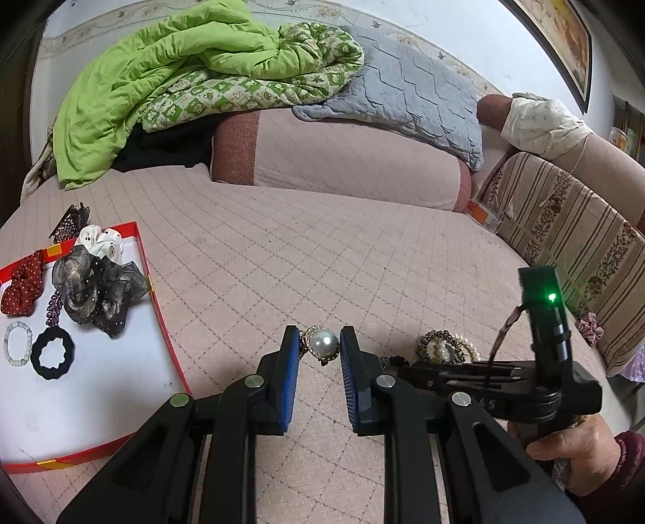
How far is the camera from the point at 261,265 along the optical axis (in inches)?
11.86

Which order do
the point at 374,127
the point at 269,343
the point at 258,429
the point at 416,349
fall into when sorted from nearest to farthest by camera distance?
the point at 258,429
the point at 269,343
the point at 416,349
the point at 374,127

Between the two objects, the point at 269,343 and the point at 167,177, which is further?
the point at 167,177

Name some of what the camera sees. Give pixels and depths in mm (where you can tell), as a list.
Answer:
- large pearl pendant [321,342]: 108 mm
- red-rimmed white tray [159,322]
- green blanket [161,84]: 374 mm

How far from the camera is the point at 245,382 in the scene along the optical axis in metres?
0.075

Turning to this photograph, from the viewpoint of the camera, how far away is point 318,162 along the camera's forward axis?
54.3 cm

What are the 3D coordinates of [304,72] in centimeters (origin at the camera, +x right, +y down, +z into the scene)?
(-3.7, -46.1, 44.5)

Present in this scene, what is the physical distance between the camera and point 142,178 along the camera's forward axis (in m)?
0.387

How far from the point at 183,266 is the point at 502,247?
2.595ft

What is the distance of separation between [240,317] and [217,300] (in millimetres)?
33

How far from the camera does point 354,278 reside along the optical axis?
0.325m

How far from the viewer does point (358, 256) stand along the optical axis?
14.53 inches

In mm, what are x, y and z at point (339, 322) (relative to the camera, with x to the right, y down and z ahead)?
(20, 56, 260)

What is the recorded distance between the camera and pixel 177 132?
0.437 m

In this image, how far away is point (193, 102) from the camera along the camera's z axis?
393 mm

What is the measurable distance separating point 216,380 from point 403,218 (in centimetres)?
50.5

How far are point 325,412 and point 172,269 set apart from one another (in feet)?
0.741

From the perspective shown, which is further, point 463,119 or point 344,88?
point 463,119
